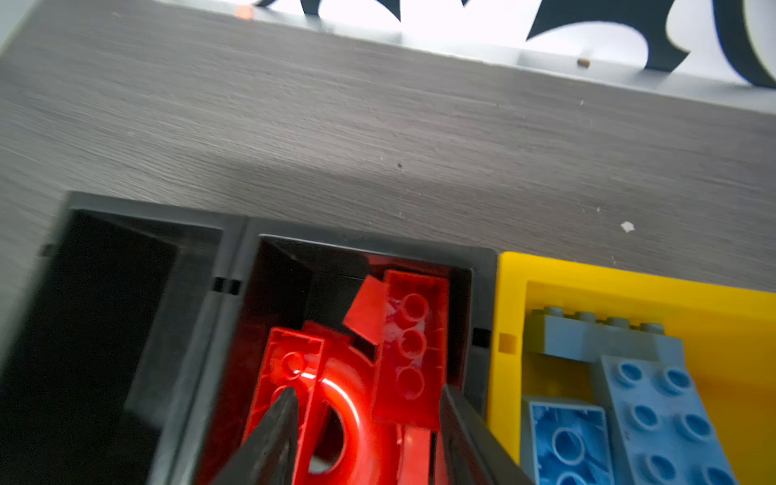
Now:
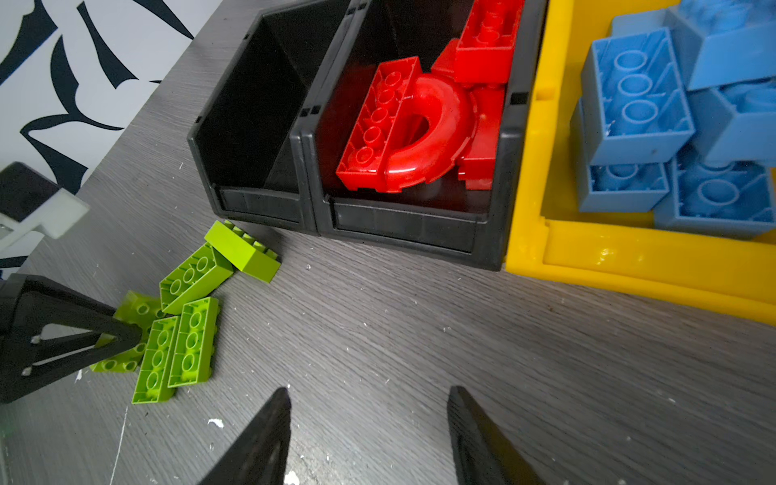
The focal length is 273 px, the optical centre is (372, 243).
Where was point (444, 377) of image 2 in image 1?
out of view
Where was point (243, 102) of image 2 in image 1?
[59, 347]
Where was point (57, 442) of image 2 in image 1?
out of view
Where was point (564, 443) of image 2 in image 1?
out of view
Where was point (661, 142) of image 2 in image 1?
out of view
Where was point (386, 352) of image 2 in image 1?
out of view
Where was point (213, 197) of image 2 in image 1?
out of view
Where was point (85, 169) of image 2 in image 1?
out of view
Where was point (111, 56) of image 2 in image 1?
out of view
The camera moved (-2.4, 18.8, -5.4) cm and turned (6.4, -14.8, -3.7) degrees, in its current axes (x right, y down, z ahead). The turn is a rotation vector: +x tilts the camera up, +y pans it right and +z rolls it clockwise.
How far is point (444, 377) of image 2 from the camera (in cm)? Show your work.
In image 1: out of view, so can't triangulate
Depth: about 16.0 cm
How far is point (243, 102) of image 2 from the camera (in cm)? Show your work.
In image 1: (59, 347)
Lens distortion: small, but non-square pixels can throw off triangulation
Depth: about 25.0 cm
